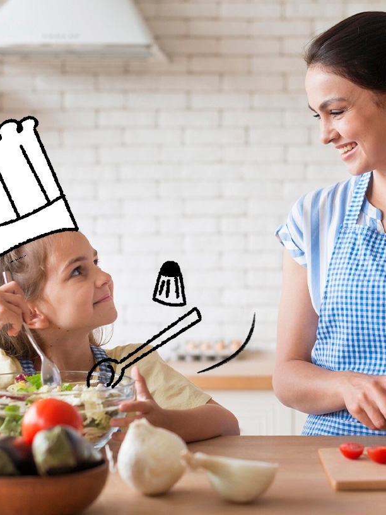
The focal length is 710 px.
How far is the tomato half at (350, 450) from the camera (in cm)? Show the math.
Edge pixels: (339, 449), (364, 449)
Real span ≈ 3.7 cm
Apparent span = 364 − 339 = 25 px
Distance from the camera = focal length × real span / apparent span = 710 × 3.7 / 25 = 105.1 cm
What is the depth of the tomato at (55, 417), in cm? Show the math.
Edge pixels: (21, 431), (81, 417)
Real span ≈ 7.5 cm
Apparent span = √((81 − 21)² + (431 − 417)²) = 62 px
Distance from the camera = focal length × real span / apparent span = 710 × 7.5 / 62 = 85.9 cm
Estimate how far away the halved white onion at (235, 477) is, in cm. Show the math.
Edge pixels: (182, 459), (276, 473)
Real span ≈ 11.5 cm
Apparent span = √((276 − 182)² + (473 − 459)²) = 95 px
Distance from the camera = focal length × real span / apparent span = 710 × 11.5 / 95 = 85.9 cm
